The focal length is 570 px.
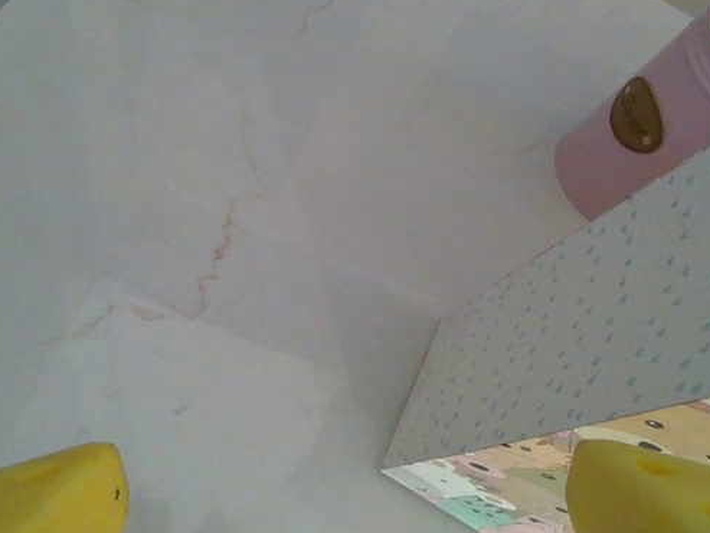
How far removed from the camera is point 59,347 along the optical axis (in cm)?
29.7

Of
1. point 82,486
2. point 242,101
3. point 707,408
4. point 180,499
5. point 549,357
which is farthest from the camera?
point 242,101

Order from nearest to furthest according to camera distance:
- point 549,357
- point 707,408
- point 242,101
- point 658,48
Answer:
point 707,408, point 549,357, point 242,101, point 658,48

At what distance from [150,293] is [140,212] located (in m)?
0.05

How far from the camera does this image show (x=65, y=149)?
34.1 centimetres

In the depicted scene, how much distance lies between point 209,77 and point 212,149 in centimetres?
6.1

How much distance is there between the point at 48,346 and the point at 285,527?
15.9cm

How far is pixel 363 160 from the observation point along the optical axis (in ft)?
1.35

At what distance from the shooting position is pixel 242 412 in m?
0.32

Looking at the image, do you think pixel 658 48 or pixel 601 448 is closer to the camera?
pixel 601 448

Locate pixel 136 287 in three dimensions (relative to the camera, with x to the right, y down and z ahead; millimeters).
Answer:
(-126, 12, 323)

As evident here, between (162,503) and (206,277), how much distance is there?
0.415 ft

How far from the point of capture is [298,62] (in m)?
0.43

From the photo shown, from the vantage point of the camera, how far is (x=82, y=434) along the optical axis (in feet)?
0.94

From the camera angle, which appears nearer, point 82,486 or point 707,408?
point 82,486

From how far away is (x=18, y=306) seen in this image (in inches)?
11.73

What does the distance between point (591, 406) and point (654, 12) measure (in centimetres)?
60.6

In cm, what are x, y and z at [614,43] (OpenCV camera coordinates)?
(26.2, -22.6, 57.5)

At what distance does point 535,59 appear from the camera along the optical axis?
0.52 metres

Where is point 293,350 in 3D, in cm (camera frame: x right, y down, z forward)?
(-3.7, 5.0, 33.9)

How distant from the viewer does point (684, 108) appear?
36.7cm

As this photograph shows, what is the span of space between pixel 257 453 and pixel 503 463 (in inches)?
5.50
